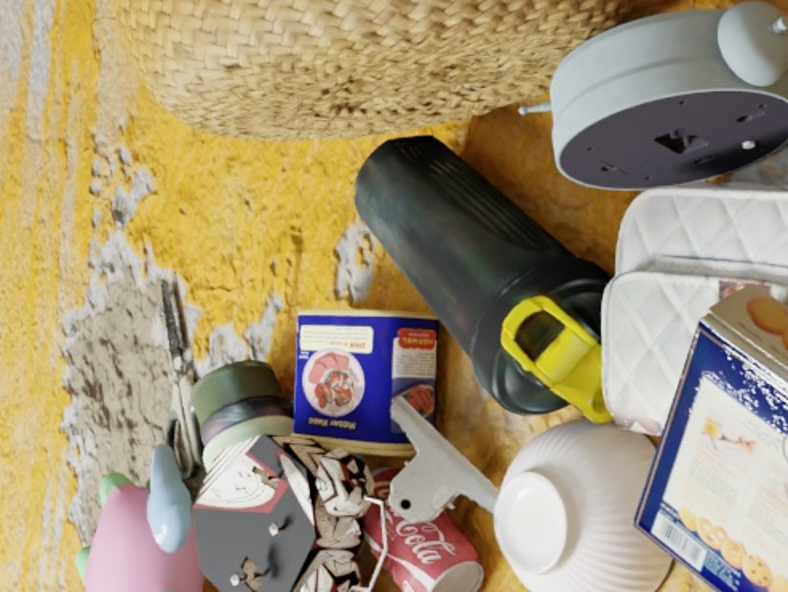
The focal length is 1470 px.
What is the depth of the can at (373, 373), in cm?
98.3
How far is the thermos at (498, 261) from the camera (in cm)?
86.6
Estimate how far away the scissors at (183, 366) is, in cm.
118.4
